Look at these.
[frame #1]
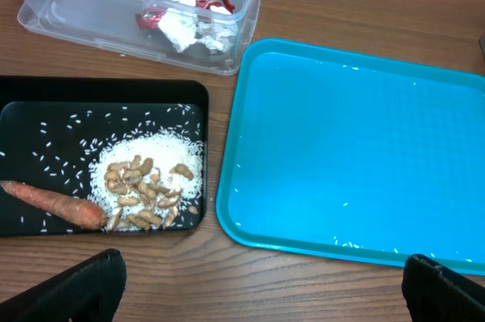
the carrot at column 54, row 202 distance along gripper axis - 18.7 cm
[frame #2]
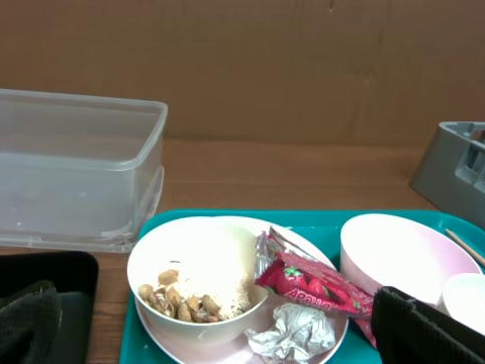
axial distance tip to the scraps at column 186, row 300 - 11.9 cm
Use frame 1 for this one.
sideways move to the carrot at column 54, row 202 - left: 22.5 cm
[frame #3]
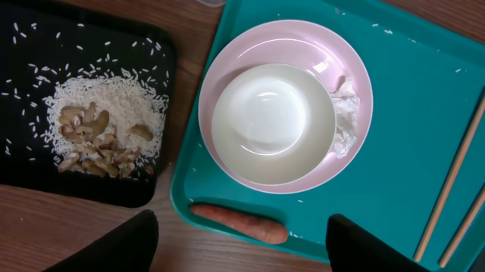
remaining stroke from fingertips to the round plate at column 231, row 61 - 19.1 cm
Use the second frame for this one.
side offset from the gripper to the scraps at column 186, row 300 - left: 2.4 cm
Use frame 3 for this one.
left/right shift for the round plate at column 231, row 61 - left: 1.2 cm
